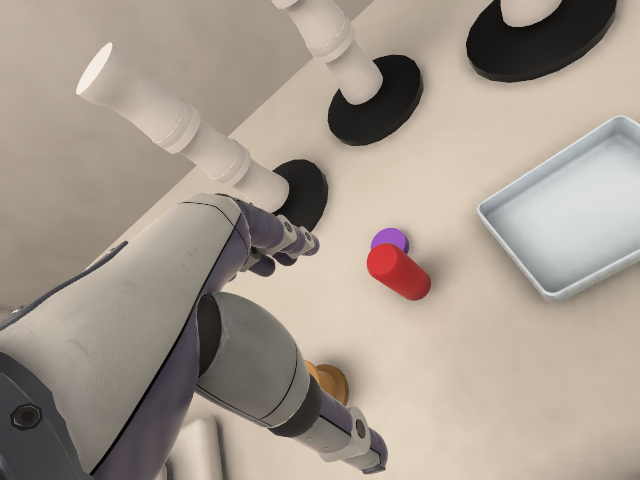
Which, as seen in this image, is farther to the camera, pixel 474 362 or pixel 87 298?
pixel 474 362

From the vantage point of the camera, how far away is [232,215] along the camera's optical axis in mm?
130

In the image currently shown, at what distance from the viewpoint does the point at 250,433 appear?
519mm

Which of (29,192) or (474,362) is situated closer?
(474,362)

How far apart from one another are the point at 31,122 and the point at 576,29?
6.162 ft

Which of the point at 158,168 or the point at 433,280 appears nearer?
the point at 433,280

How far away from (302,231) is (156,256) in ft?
0.374

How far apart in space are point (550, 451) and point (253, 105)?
1740 mm

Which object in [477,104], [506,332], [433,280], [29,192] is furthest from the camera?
[29,192]

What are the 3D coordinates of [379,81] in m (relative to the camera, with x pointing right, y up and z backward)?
(0.096, 0.257, -0.575)

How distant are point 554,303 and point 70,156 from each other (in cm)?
196.2

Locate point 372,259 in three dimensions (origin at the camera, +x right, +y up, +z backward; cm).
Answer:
(5.8, -2.2, -39.4)

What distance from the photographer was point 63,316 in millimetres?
70

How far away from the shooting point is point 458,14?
597 millimetres

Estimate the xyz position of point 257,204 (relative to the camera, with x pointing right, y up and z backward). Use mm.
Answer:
(-105, 60, -598)

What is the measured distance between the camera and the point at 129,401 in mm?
67

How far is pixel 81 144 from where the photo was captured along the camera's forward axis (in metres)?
1.629

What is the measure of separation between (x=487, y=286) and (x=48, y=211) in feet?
7.058

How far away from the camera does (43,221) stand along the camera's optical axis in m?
1.870

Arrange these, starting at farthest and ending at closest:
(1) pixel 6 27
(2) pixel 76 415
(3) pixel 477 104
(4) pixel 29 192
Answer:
(4) pixel 29 192, (1) pixel 6 27, (3) pixel 477 104, (2) pixel 76 415

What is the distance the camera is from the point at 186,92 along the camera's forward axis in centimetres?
159.8

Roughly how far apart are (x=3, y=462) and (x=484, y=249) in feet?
1.479

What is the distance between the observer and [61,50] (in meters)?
1.341
